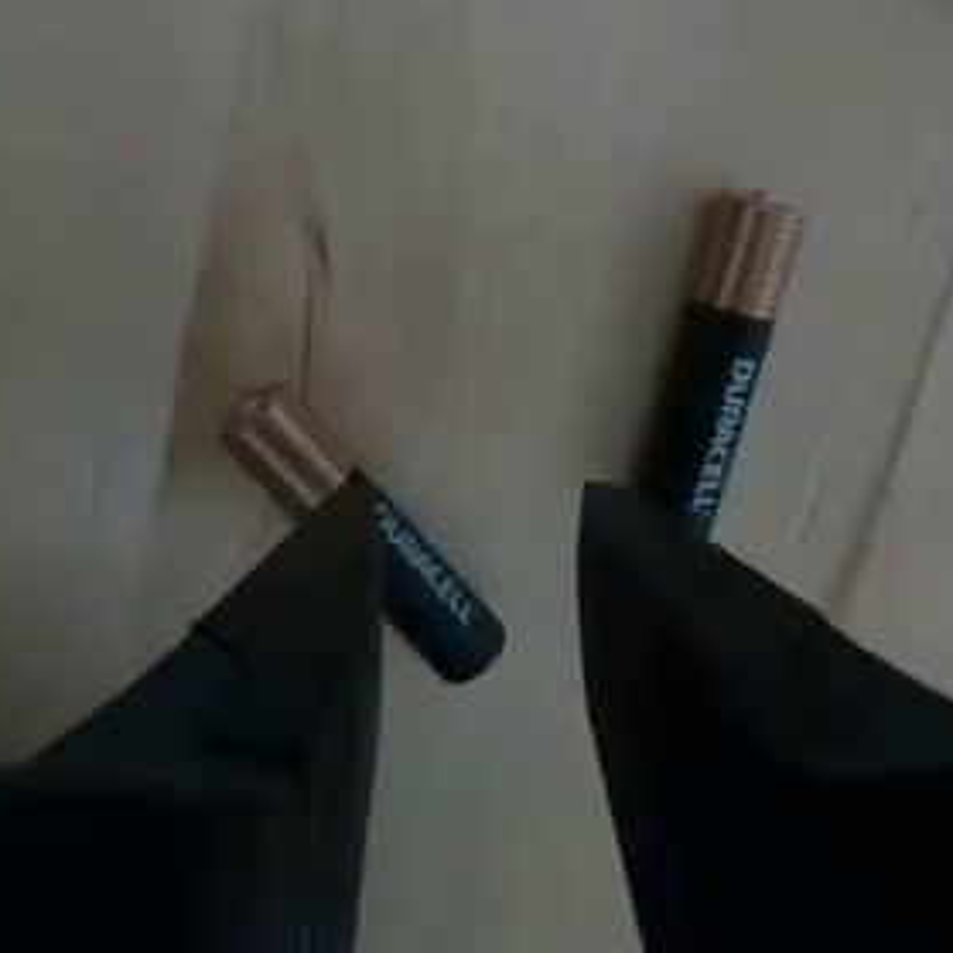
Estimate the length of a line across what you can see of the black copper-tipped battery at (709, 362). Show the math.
Real size ~ 1.0 cm
Endpoints: (674, 353), (759, 376)
Size in the image = sqrt((759 - 674)**2 + (376 - 353)**2) = 88 px
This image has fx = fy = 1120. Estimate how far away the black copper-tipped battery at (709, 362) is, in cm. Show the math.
Depth = focal length * real size / size in the image = 1120 * 1.0 / 88 = 12.7 cm
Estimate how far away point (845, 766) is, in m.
0.06
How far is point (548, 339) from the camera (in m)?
0.14
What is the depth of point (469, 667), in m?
0.14
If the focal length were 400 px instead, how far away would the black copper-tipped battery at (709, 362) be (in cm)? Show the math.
Depth = focal length * real size / size in the image = 400 * 1.0 / 88 = 4.5 cm
